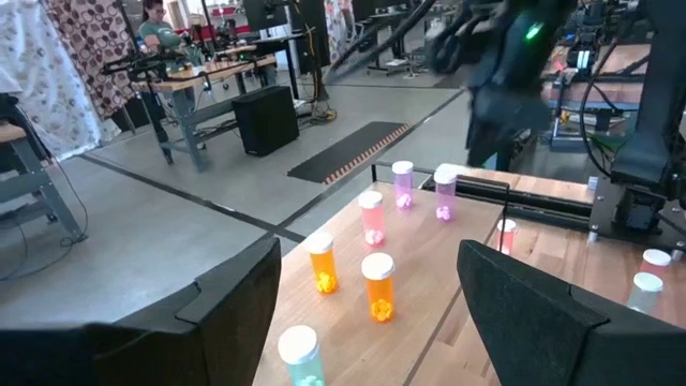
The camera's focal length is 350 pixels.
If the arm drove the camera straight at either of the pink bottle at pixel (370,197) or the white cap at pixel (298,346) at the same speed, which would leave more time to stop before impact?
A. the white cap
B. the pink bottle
B
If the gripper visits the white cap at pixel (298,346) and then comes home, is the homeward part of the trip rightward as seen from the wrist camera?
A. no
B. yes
B
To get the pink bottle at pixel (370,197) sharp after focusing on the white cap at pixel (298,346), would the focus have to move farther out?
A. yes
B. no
A
